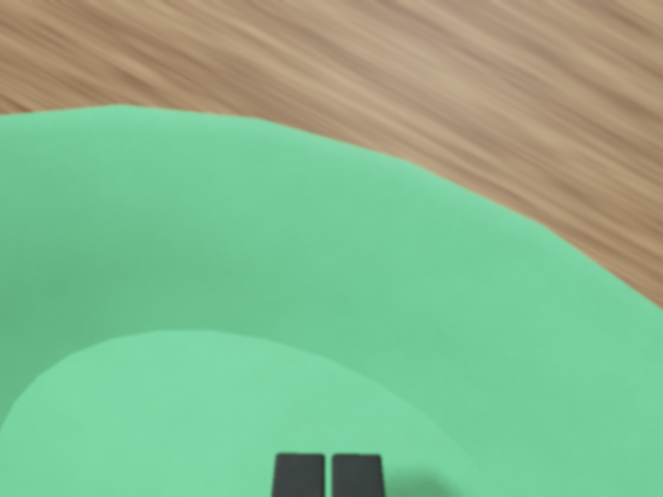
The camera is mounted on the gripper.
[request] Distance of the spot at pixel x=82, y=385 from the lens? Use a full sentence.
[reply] The camera is separated from the spot at pixel x=82, y=385 by 0.130 meters.
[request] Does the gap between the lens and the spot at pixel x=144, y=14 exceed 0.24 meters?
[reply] Nope.
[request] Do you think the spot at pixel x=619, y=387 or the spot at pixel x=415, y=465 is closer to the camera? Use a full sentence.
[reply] Checking the spot at pixel x=619, y=387 against the spot at pixel x=415, y=465, the one with less depth is the spot at pixel x=619, y=387.
